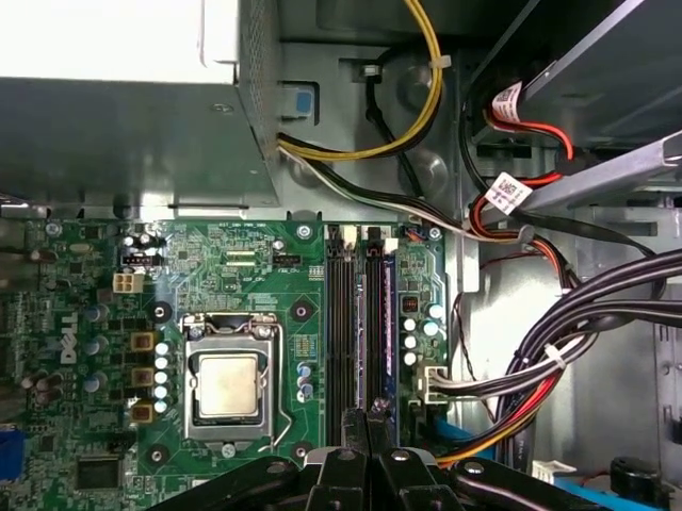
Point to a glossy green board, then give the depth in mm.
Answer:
(245, 267), 228 mm

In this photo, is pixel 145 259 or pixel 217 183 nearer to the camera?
pixel 217 183

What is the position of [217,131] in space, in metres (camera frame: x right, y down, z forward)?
(-0.035, -0.037, 0.120)

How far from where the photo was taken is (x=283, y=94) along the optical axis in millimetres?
245

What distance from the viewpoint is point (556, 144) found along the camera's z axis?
9.50 inches

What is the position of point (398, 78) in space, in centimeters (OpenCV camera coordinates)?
(3.5, -10.9, 25.1)

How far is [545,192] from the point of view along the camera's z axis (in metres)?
0.158

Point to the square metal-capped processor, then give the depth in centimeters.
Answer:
(228, 385), 21.9 centimeters

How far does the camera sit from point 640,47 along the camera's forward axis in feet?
0.466

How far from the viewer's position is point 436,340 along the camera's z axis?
0.225 meters

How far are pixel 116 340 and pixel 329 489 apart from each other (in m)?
0.176

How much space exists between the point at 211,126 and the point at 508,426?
16.8 centimetres

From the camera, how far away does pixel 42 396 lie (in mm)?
215

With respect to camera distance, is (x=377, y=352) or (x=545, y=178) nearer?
(x=545, y=178)

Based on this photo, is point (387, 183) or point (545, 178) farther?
point (387, 183)

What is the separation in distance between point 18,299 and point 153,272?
7.1 cm

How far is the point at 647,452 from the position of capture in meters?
0.259

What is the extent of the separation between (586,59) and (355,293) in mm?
143

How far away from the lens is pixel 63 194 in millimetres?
205
